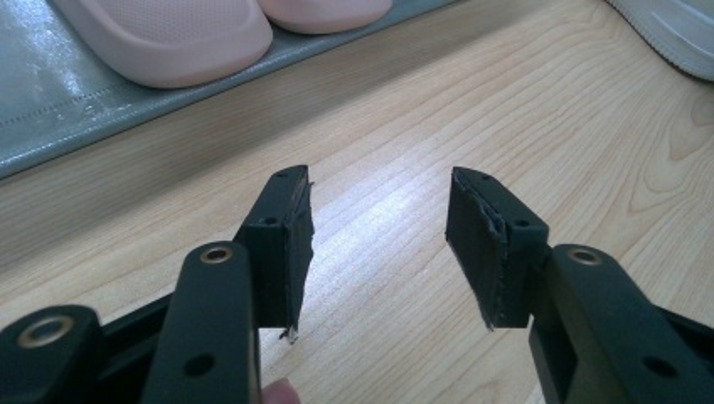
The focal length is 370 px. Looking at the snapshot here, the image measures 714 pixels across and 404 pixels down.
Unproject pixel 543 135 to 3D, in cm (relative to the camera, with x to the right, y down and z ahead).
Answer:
(12.1, -4.3, 23.7)

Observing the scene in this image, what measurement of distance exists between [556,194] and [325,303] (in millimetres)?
149

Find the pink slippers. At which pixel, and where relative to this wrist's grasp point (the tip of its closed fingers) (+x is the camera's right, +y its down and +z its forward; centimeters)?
(219, 32), offset (-7.3, -8.0, 7.4)

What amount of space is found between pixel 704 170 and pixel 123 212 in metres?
0.351

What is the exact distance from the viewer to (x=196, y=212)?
16.7cm

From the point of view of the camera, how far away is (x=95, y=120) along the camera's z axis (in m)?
0.177

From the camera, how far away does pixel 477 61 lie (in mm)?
267

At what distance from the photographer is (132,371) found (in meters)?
0.062

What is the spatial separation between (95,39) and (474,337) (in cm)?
23.0

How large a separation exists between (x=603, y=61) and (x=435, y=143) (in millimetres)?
196

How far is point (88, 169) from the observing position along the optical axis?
0.169 metres

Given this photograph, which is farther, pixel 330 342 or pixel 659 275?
pixel 659 275

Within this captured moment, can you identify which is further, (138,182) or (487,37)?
(487,37)

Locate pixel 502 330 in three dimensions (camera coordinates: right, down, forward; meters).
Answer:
(0.065, 0.058, 0.163)

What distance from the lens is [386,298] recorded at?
0.530 feet

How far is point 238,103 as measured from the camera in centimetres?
20.6

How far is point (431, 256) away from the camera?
0.579 feet

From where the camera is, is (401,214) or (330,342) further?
(401,214)
